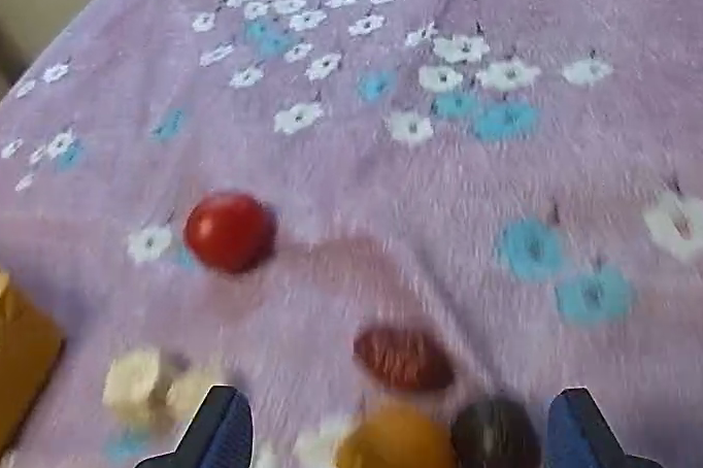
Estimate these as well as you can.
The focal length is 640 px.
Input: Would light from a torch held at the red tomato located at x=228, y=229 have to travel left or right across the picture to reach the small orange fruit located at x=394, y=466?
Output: right
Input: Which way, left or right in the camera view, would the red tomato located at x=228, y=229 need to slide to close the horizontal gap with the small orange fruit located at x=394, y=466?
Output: right
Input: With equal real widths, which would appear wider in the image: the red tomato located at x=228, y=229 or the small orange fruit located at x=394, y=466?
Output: the small orange fruit
